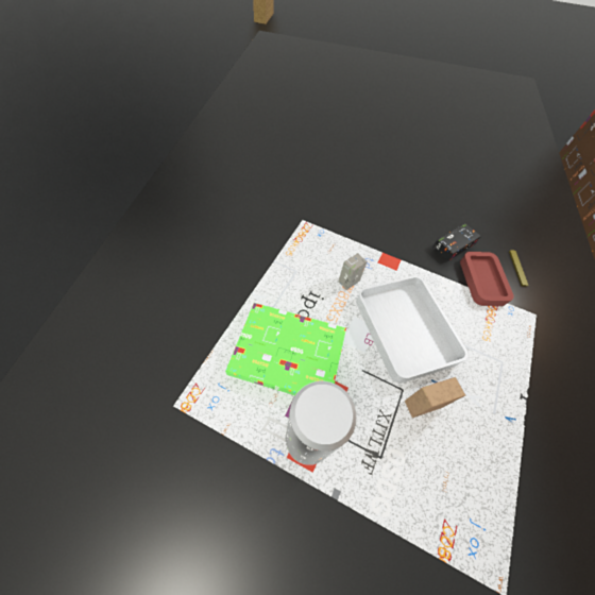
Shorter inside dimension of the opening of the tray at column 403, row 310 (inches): 4 in
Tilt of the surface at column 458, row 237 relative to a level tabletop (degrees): 0 deg
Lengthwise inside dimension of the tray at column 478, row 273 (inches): 3 in
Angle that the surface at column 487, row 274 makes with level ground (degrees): 0 deg
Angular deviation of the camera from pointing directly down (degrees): 32 deg
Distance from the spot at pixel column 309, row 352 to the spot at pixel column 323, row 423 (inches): 6 in
